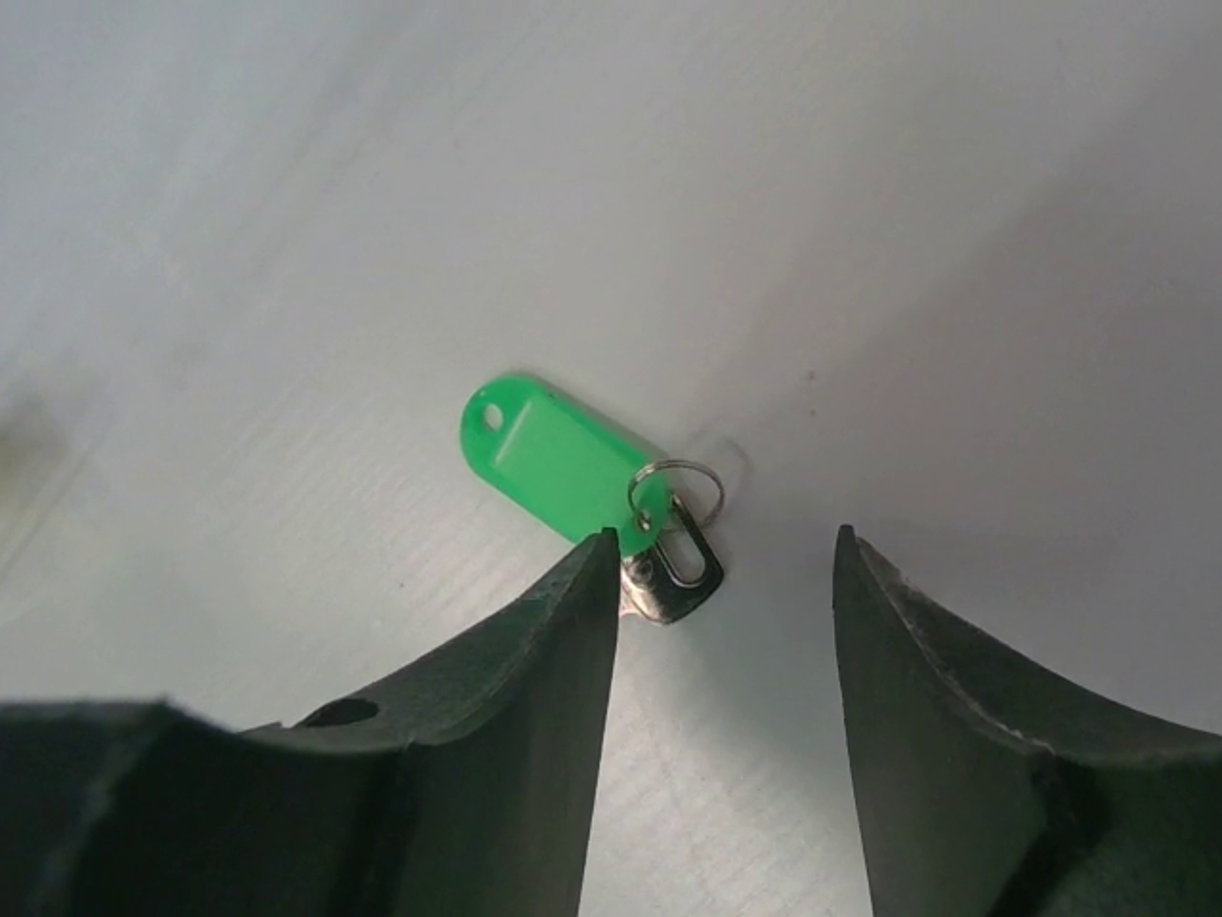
Q: How far should the jaws open to grab the green key? Round it.
A: 1 in
